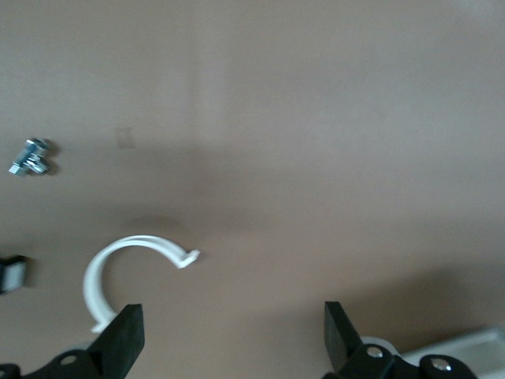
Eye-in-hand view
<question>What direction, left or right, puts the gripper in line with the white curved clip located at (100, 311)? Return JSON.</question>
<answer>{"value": "left"}</answer>
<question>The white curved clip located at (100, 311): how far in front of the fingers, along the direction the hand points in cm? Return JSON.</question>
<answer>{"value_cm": 28.2}</answer>
